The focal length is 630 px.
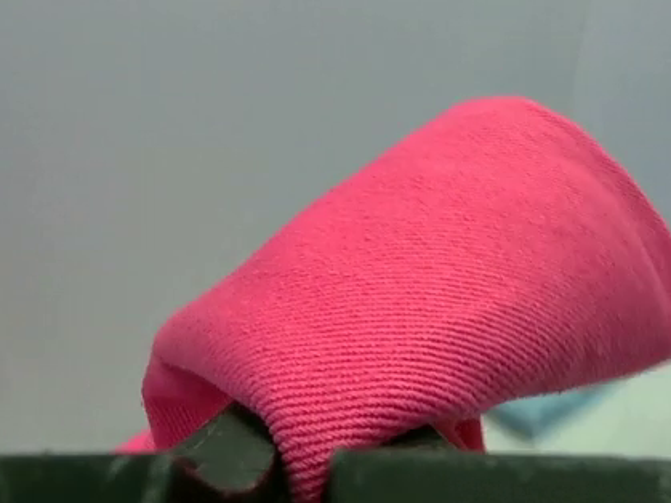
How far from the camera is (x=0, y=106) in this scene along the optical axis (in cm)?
47.6

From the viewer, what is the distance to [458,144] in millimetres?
139

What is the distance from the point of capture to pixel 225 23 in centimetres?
56.4

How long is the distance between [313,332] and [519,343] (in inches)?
1.41

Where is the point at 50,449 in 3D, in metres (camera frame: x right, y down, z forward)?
(-0.289, 0.201, 0.636)

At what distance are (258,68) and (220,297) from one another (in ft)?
1.74

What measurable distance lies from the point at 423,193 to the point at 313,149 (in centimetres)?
58.1

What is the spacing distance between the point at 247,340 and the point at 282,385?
1.2cm

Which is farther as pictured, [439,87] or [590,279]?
[439,87]

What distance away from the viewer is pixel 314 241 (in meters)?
0.12

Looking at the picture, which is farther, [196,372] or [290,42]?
[290,42]

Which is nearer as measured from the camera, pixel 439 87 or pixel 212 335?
pixel 212 335

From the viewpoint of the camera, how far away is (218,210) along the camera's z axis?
64.7 centimetres

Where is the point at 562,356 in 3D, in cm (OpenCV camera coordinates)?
(4.2, 1.9, 11.4)

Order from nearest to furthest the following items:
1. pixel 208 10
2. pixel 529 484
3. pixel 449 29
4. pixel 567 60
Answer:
pixel 529 484 < pixel 208 10 < pixel 449 29 < pixel 567 60

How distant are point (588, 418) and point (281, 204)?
44.2 centimetres

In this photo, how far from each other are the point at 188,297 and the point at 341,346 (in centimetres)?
59.7

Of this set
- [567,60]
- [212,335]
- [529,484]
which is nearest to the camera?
[529,484]

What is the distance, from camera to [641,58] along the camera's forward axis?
2.792ft

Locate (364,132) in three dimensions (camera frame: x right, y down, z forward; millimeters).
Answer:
(34, -138, 735)

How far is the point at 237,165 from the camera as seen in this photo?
2.094 ft

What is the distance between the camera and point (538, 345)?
0.354 ft

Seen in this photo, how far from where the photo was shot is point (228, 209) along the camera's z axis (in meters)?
0.65
